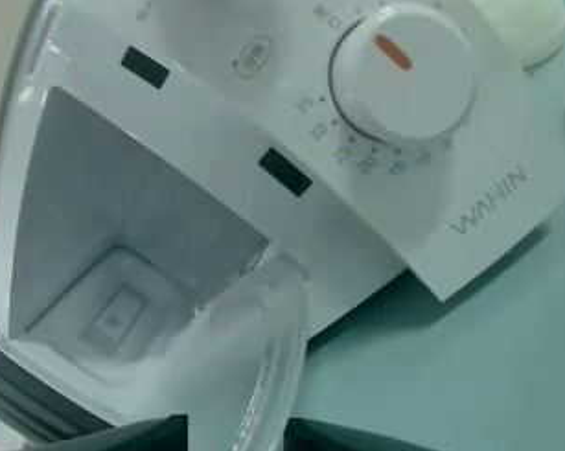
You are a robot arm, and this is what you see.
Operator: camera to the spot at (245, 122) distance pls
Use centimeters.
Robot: 11.9 centimeters, roughly.
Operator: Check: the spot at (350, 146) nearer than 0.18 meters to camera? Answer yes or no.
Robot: yes
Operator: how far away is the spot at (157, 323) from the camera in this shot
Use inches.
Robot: 15.0 inches.
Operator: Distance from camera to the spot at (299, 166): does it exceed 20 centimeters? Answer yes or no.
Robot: no
